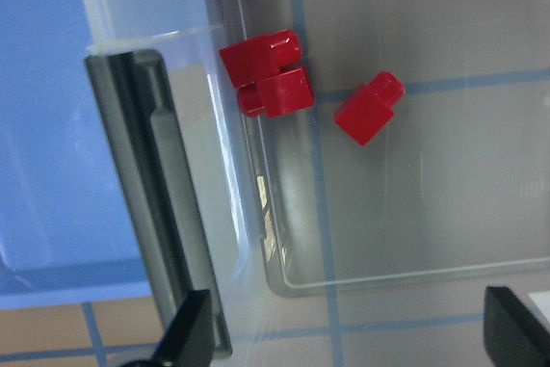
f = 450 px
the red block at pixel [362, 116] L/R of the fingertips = Right
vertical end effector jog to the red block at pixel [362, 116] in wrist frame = Up by 53 mm
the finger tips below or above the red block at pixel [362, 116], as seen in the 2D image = Below
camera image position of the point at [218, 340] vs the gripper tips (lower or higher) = Lower
